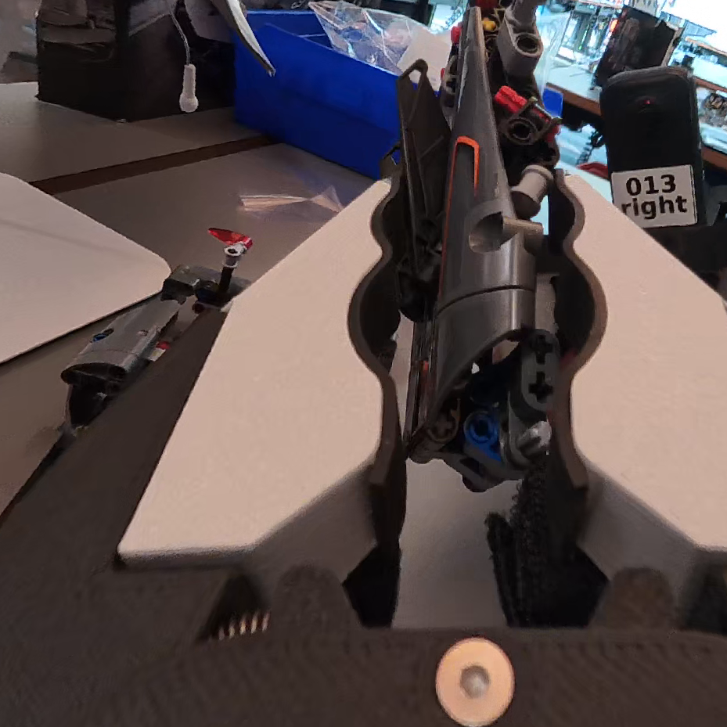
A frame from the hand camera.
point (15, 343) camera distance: 31.8 centimeters.
